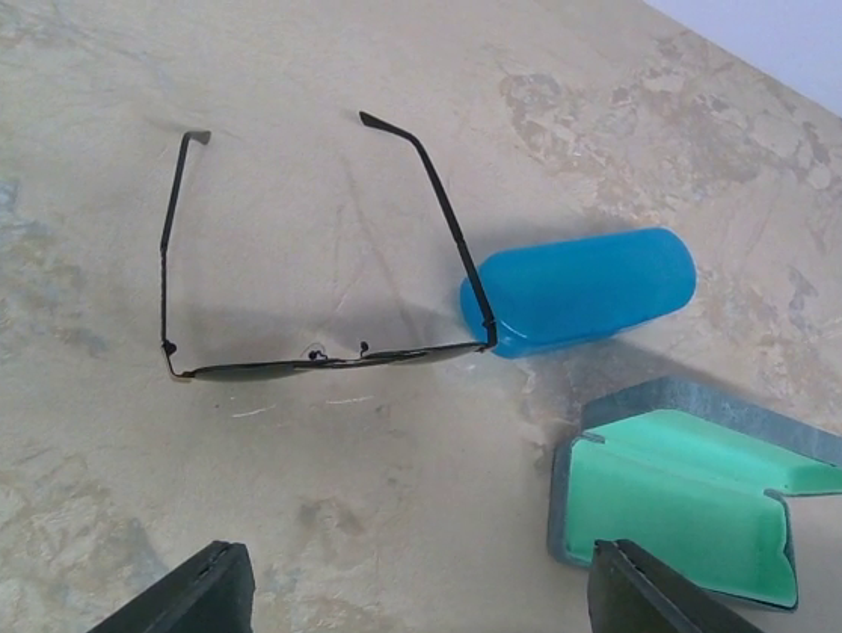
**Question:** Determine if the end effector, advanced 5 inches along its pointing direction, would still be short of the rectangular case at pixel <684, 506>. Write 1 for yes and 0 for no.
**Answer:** 1

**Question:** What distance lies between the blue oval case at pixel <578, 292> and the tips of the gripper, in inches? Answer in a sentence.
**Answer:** The gap from the gripper tips to the blue oval case at pixel <578, 292> is around 9.9 inches.

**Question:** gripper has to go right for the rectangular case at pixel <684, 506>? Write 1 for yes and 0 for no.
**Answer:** 1

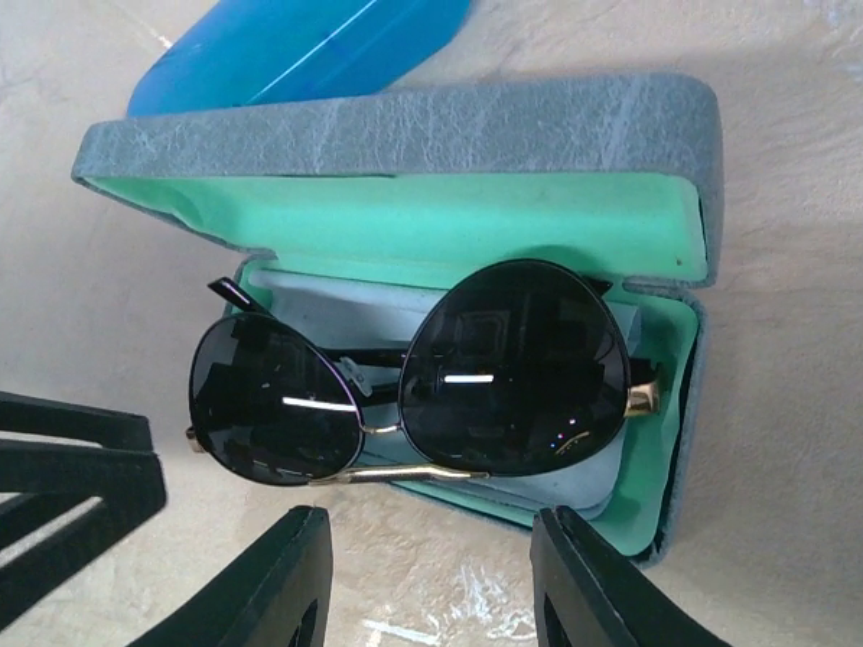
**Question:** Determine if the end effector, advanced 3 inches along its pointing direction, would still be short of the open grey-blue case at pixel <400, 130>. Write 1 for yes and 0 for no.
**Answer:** 0

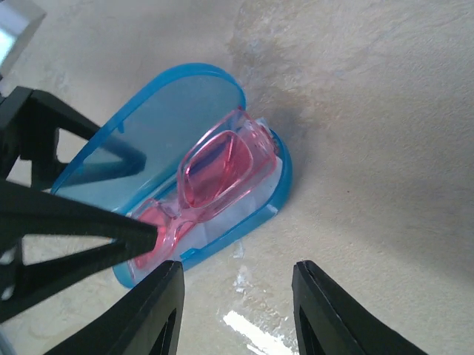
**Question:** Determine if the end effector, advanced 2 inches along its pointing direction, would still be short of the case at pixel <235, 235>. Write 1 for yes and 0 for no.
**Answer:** 1

